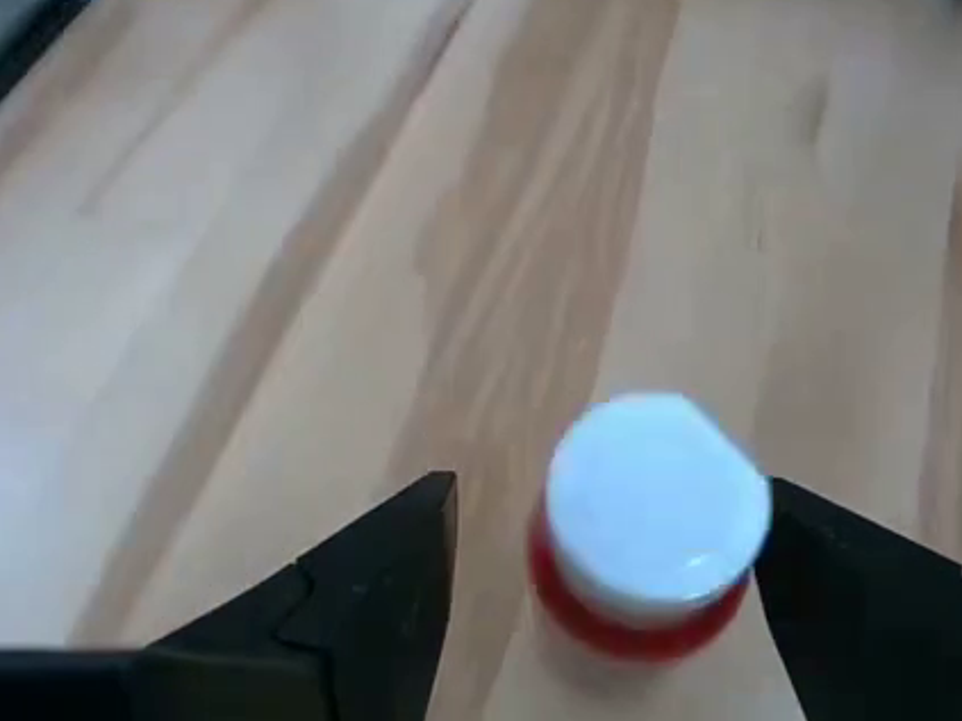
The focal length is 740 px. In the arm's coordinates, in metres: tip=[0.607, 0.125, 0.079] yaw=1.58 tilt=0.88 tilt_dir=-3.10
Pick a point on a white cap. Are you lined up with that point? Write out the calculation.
White cap: at (656, 485)
Where the gripper would land if lowered vertically: (611, 507)
Error right in the picture: about 0.005 m
Error up in the picture: about -0.003 m
Picture right, in the arm's axes = (cos(yaw), sin(yaw)) = (cos(1.58), sin(1.58)) = (-0.009, 1.000)
Picture up, in the arm's axes = (-sin(yaw), cos(yaw)) = (-1.000, -0.009)
Move = error right * picture right + error up * picture up = 0.005 * (-0.009, 1.000) + (-0.003) * (-1.000, -0.009) = (0.003, 0.005) m
Target = tip + move = (0.607, 0.125) + (0.003, 0.005) = (0.610, 0.130) m
Distance to move = sqrt(0.003^2 + 0.005^2) = 0.006 m
Lined up (within 0.02 m)? 0.006 < 0.02, so yes
